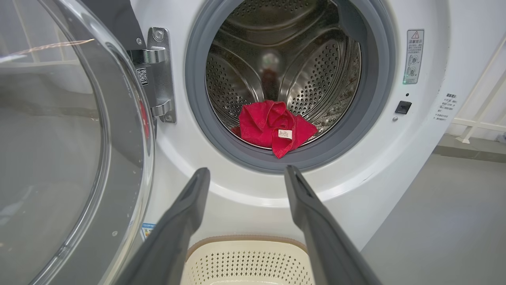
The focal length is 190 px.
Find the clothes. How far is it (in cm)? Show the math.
Pixel: (275, 126)
Edge pixels: (242, 109), (304, 142)
Size in pixels = sqrt((304 - 242)^2 + (142 - 109)^2) = 70 px
Physical size: about 15.5 cm
Depth = focal length * physical size / size in pixels = 190 * 15.5 / 70 = 42.1 cm
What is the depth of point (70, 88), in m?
0.14
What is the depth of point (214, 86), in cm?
55.6
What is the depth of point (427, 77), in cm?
28.3
